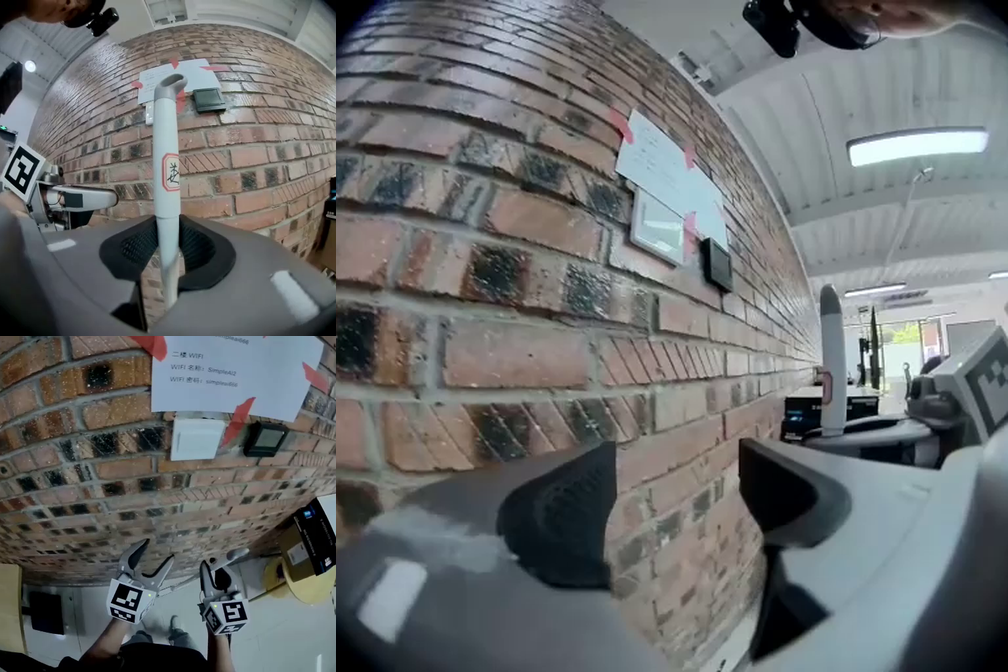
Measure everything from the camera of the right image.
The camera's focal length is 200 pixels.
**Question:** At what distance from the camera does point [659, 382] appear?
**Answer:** 23.3 cm

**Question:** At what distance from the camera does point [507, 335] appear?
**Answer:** 12.4 cm

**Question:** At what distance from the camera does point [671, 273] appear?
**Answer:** 27.0 cm

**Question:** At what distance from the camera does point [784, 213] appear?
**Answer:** 184.9 cm

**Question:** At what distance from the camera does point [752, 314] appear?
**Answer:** 49.9 cm

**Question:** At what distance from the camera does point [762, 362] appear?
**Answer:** 52.0 cm

